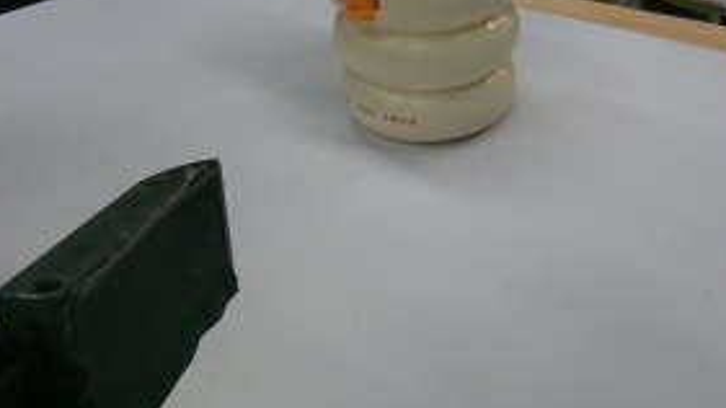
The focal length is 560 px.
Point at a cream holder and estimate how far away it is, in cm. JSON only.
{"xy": [425, 27], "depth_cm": 26.5}
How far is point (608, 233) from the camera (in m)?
0.249
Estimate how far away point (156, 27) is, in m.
0.460
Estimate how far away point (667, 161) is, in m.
0.290
